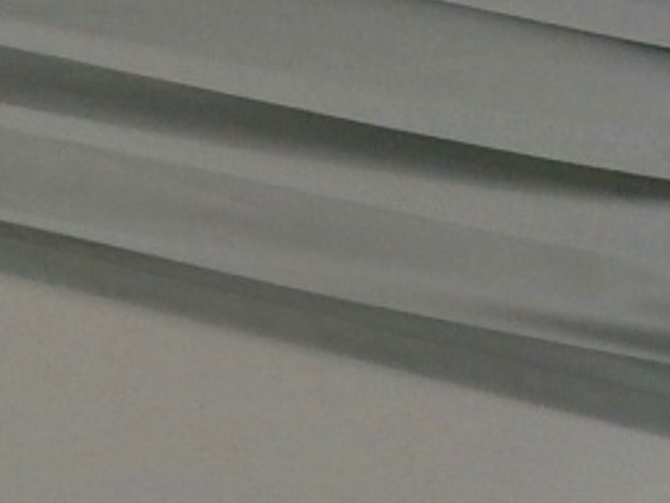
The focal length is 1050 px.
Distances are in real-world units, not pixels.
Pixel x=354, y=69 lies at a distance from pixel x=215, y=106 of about 9.9 centimeters.
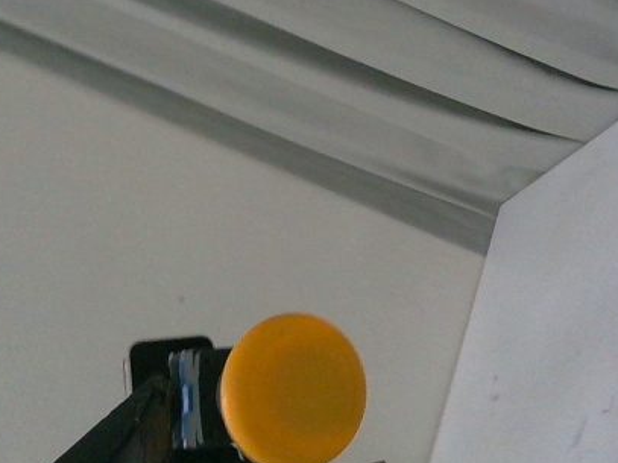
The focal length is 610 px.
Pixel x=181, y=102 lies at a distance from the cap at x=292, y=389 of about 83.6 centimeters.
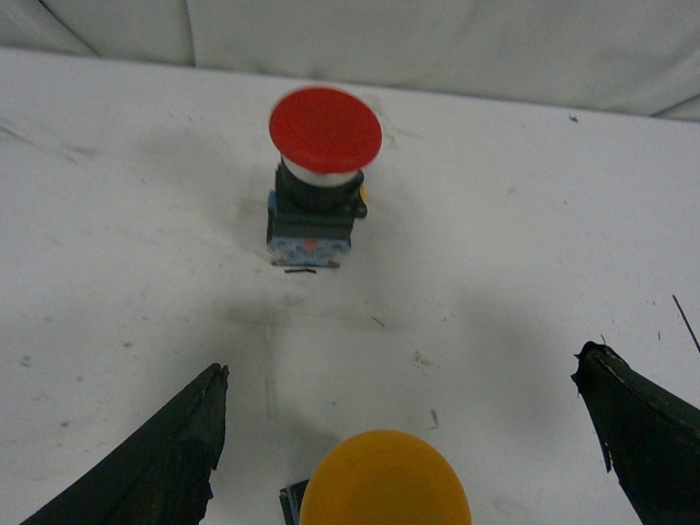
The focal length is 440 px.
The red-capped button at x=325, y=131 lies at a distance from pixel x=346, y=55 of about 12.4 centimeters.
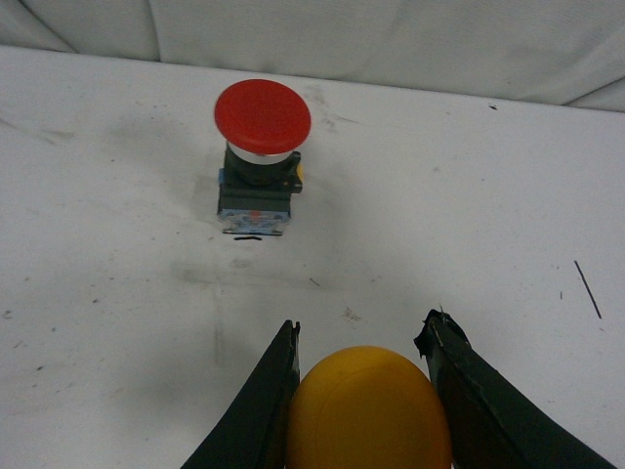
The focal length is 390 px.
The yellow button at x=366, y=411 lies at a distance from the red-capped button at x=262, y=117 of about 11.3 centimeters.
